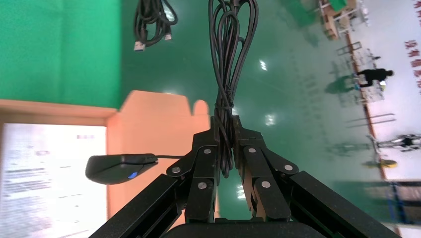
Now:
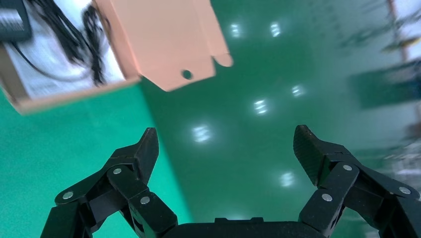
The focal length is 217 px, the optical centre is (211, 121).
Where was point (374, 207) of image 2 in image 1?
on the gripper
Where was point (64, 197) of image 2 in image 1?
on the gripper
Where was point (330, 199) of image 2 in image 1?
on the gripper
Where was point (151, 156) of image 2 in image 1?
on the gripper
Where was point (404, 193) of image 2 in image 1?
on the gripper
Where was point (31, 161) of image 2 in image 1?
out of view
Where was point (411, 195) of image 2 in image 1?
on the gripper
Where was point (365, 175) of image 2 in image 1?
on the gripper
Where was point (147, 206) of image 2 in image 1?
on the gripper
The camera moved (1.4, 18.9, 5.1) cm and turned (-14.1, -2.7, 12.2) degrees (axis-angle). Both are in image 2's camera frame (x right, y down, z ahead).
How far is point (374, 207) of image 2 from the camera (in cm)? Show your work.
Match in image 1: it moves with the camera, so can't triangulate
Depth by eye ≈ 9.2 cm
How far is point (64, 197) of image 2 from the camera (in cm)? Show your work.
Match in image 1: it moves with the camera, so can't triangulate
Depth by eye ≈ 8.6 cm
